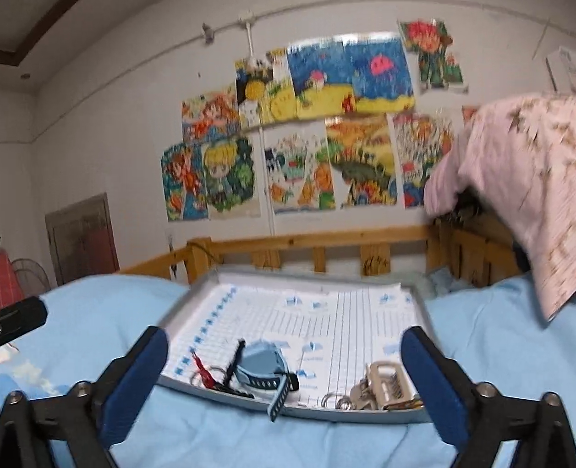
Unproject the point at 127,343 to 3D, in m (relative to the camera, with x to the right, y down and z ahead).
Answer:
(-0.222, 0.148, 0.323)

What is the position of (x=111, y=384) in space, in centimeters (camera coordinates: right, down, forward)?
(-5.3, 4.4, 6.3)

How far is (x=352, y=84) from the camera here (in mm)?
1016

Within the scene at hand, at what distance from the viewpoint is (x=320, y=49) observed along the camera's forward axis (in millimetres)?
1019

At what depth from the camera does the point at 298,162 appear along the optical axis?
1.13 meters

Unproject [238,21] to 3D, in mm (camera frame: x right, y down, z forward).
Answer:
(-232, -1040, 1074)

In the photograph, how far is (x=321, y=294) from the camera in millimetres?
455

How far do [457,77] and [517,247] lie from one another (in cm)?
87.1

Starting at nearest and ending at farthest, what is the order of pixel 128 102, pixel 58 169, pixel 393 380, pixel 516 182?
pixel 393 380, pixel 516 182, pixel 128 102, pixel 58 169

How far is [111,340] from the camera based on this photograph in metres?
0.32

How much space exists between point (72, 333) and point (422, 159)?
118.3cm

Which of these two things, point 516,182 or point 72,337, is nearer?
point 72,337

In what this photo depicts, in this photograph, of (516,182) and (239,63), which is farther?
(239,63)

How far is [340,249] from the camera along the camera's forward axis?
3.621 ft

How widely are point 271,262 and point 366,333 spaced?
0.85 metres

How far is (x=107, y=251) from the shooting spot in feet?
4.91

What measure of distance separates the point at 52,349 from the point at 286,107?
112.6 centimetres

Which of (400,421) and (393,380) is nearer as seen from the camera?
(400,421)

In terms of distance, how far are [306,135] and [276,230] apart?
0.42 metres

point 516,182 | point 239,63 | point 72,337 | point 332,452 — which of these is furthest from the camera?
point 239,63

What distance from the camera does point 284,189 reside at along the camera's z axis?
1159 mm

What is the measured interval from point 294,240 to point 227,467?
972mm

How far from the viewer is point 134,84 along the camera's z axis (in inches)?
50.01
